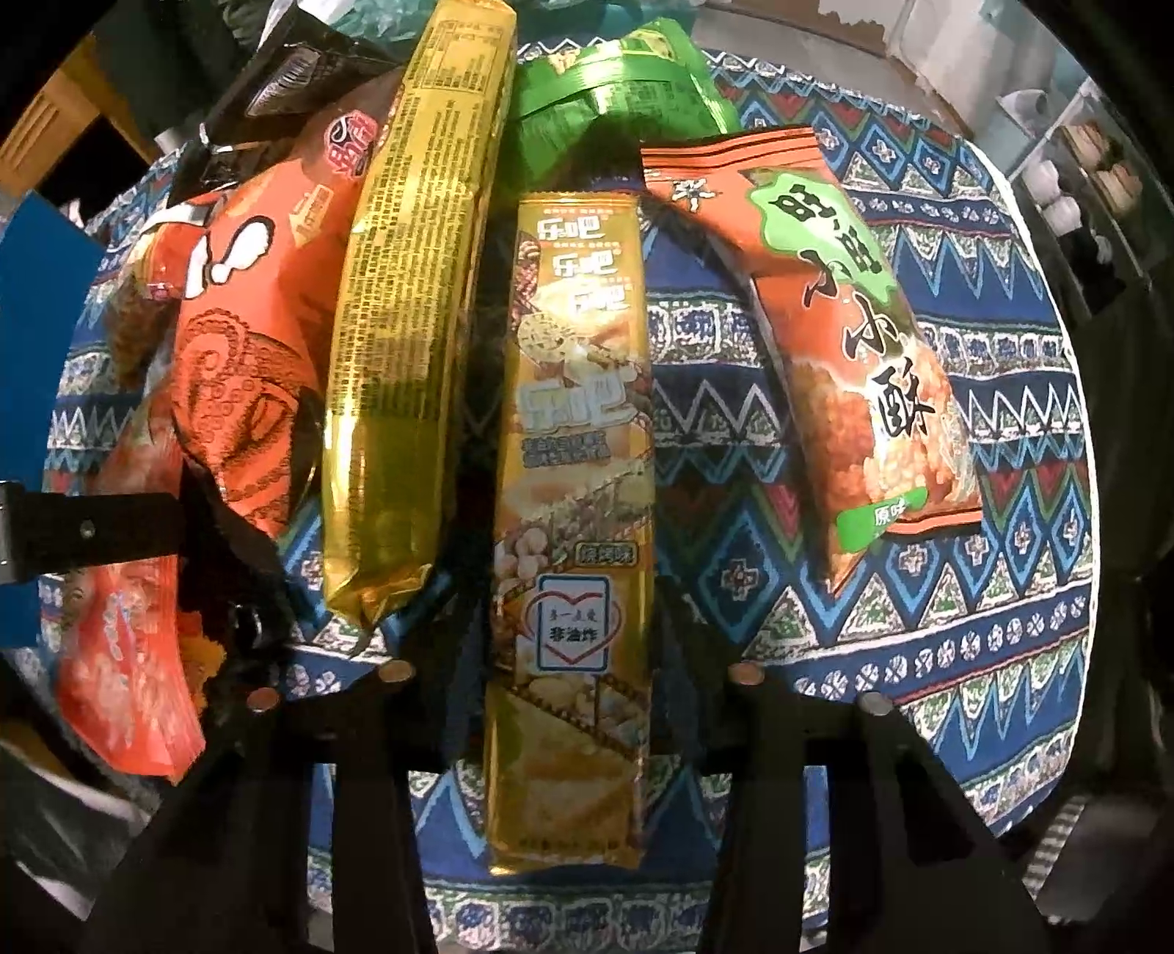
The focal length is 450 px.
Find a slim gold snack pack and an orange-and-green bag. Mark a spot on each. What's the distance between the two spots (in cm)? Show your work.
Slim gold snack pack: pixel (575, 469), depth ≈ 11.2 cm
Orange-and-green bag: pixel (830, 329), depth ≈ 10.8 cm
Offset in the image plane ≈ 8.2 cm
Depth offset = 11.2 − 10.8 = 0.4 cm
Total distance = √(offset in the image plane² + depth offset²) = √(8.2² + 0.4²) = 8.2 cm
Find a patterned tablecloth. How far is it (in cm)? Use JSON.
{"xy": [918, 660], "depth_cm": 12.1}
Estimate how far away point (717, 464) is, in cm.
14.4
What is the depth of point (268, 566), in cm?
8.1
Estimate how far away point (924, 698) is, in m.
0.117
